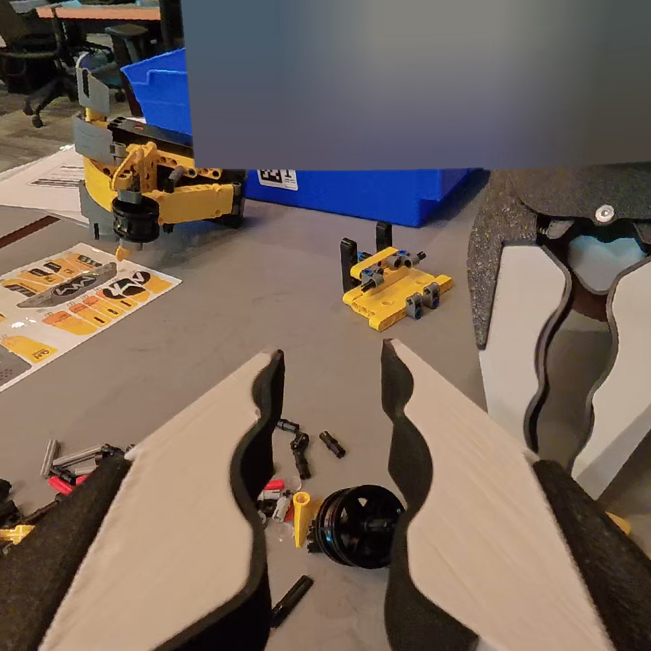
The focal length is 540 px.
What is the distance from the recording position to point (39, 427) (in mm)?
282

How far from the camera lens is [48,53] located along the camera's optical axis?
3.659 meters

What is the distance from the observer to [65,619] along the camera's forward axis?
63 millimetres

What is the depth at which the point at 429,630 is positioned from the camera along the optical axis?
6.4 cm

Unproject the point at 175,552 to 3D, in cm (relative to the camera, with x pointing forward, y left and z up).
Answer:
(7.3, 2.1, -3.3)

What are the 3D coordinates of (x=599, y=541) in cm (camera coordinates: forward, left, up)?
(7.4, -4.1, -3.2)

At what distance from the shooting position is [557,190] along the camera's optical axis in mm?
200

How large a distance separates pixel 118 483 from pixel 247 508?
0.074 feet

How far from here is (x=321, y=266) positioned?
40.2 cm

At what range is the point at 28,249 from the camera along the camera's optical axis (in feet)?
1.526

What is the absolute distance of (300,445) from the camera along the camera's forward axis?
25.1cm

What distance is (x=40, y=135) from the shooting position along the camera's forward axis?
3.546 metres

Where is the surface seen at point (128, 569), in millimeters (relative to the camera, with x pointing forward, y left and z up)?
(70, 27, -34)
